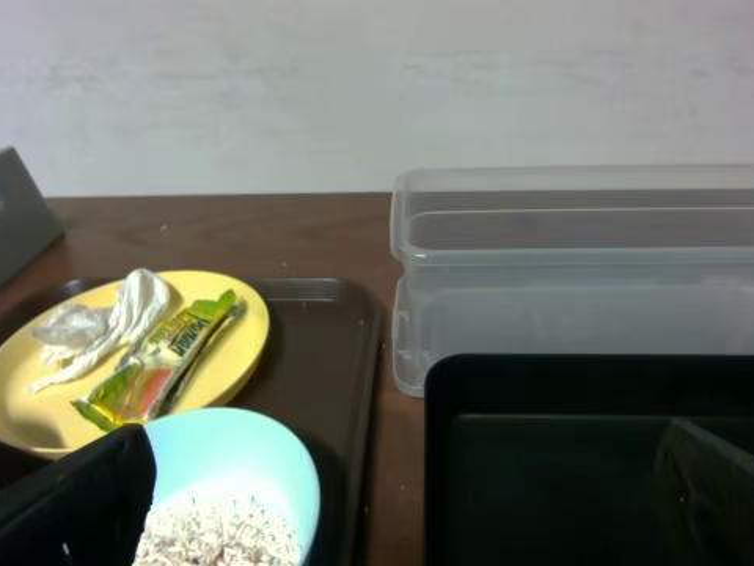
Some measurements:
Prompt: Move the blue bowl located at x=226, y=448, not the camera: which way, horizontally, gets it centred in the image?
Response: Right

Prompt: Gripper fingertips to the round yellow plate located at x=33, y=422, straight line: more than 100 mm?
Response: Yes

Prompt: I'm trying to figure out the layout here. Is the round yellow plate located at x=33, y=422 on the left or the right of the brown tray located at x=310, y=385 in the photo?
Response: Left

